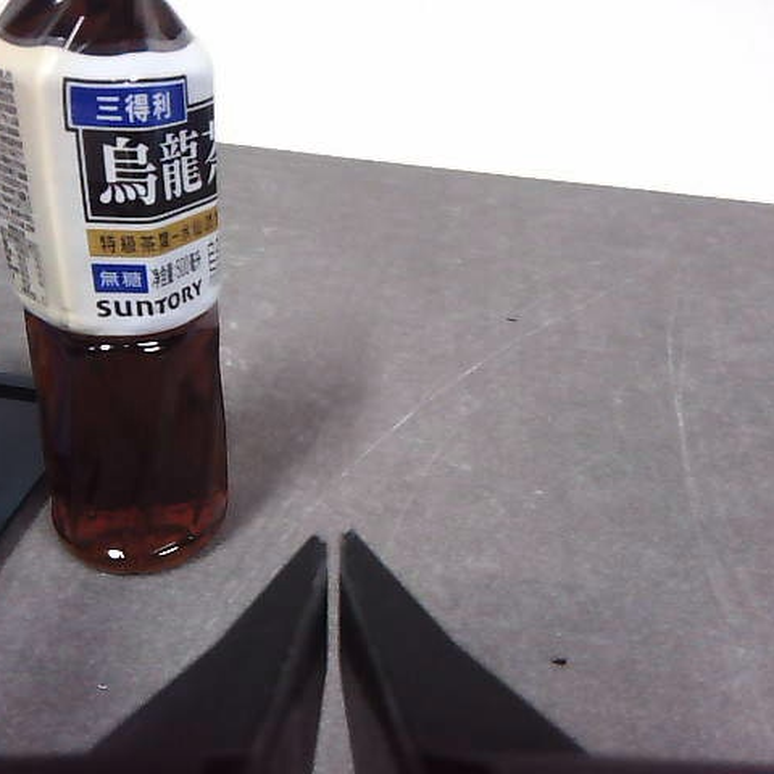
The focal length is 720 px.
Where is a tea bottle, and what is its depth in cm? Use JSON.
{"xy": [118, 274], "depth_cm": 19.4}
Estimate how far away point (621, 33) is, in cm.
59.2
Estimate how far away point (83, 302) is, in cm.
19.8
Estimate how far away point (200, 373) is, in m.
0.226
